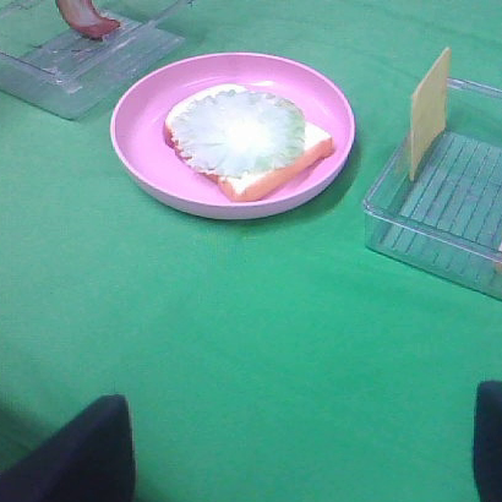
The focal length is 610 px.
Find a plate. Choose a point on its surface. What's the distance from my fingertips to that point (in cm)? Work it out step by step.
Where the fingertips would meet: pixel (296, 429), depth ≈ 12.0 cm
Plate: pixel (152, 164), depth ≈ 51.2 cm
Forward = object depth - fingertip depth = 51.2 - 12.0 = 39.2 cm
Right of the fingertips ≈ -12.0 cm
Down from the fingertips ≈ -12.0 cm
Total distance = √(forward² + right² + down²) = √(39.2² + (-12.0)² + (-12.0)²) = 42.7 cm
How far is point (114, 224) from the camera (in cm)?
47.8
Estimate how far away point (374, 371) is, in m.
0.400
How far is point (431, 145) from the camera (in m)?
0.551
